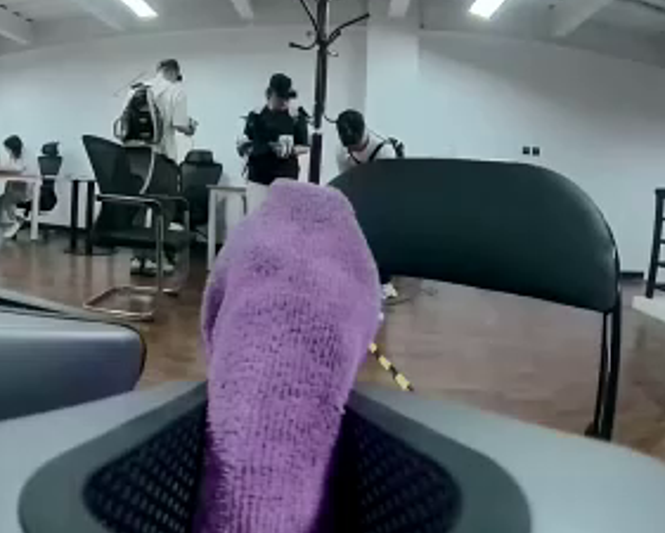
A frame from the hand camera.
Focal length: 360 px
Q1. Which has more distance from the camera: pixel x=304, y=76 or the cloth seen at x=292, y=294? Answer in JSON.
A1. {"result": "pixel x=304, y=76"}

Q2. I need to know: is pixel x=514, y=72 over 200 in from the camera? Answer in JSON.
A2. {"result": false}

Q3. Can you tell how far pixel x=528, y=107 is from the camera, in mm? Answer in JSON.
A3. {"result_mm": 3315}

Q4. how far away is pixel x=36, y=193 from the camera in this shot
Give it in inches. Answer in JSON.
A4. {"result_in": 121.5}

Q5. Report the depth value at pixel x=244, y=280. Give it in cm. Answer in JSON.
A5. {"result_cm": 9.0}

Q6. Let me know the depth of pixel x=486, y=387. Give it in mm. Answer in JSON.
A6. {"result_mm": 1454}

